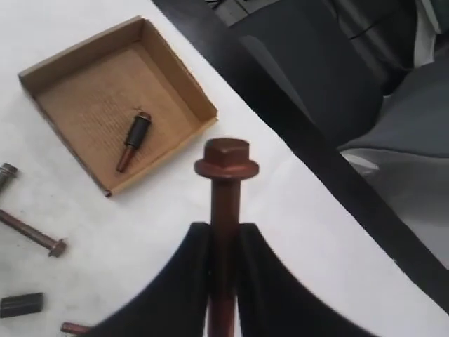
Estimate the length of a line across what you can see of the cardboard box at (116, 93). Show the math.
Real span ≈ 15.2 cm
Opposite edges: (80, 43), (164, 160)
Span in pixels = √((164 − 80)² + (160 − 43)²) = 144 px
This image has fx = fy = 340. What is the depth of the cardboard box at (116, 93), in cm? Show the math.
Distance from the camera = focal length × real span ÷ span in pixels = 340 × 15.2 ÷ 144 = 35.9 cm
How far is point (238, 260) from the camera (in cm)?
10.5
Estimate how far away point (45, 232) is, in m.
0.351
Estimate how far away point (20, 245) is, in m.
0.341
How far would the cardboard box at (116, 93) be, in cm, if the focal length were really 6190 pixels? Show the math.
Distance from the camera = focal length × real span ÷ span in pixels = 6190 × 15.2 ÷ 144 = 653.4 cm
